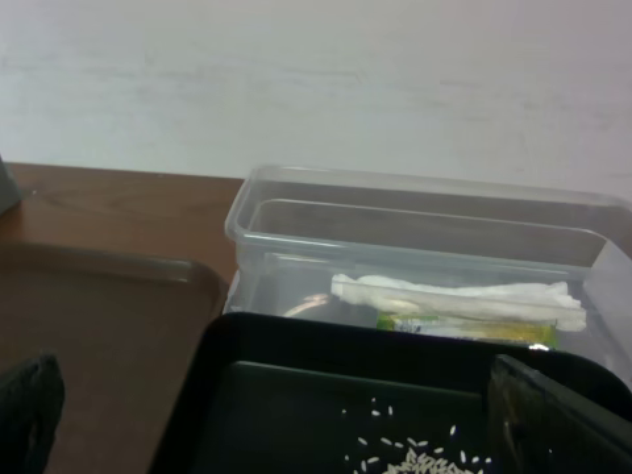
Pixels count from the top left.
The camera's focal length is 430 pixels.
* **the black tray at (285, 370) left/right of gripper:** right
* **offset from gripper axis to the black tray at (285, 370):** 1.2 cm right, 15.2 cm down
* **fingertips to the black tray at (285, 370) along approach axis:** 17.5 cm
